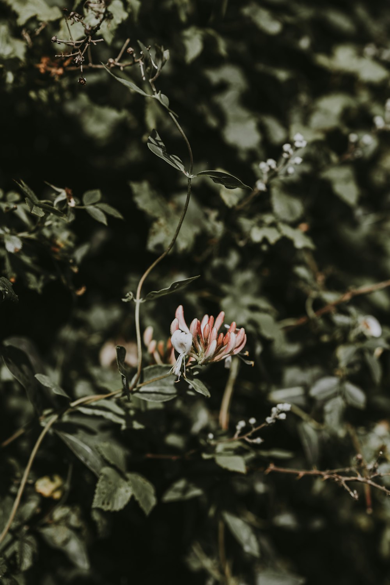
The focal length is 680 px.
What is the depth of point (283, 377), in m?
0.599
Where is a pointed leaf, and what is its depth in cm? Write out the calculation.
Location: (170, 288)
Endpoints: (145, 299), (199, 276)
Size in the image = sqrt((199 - 145)**2 + (299 - 276)**2) = 59 px
Real size ~ 3.6 cm
Depth = focal length * real size / size in the image = 680 * 3.6 / 59 = 41.5 cm
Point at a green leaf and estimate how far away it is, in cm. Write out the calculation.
Location: (123, 368)
Endpoints: (119, 345), (128, 400)
Size in the image = sqrt((128 - 119)**2 + (400 - 345)**2) = 56 px
Real size ~ 3.5 cm
Depth = focal length * real size / size in the image = 680 * 3.5 / 56 = 42.5 cm
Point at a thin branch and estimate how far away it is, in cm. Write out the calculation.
Location: (228, 394)
Endpoints: (222, 429), (235, 358)
Size in the image = sqrt((235 - 222)**2 + (429 - 358)**2) = 72 px
Real size ~ 5.9 cm
Depth = focal length * real size / size in the image = 680 * 5.9 / 72 = 55.7 cm
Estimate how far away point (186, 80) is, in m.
0.586
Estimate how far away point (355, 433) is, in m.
0.586
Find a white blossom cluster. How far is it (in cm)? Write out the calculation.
Location: (282, 164)
Endpoints: (256, 187), (304, 139)
Size in the image = sqrt((304 - 256)**2 + (187 - 139)**2) = 68 px
Real size ~ 5.1 cm
Depth = focal length * real size / size in the image = 680 * 5.1 / 68 = 51.0 cm
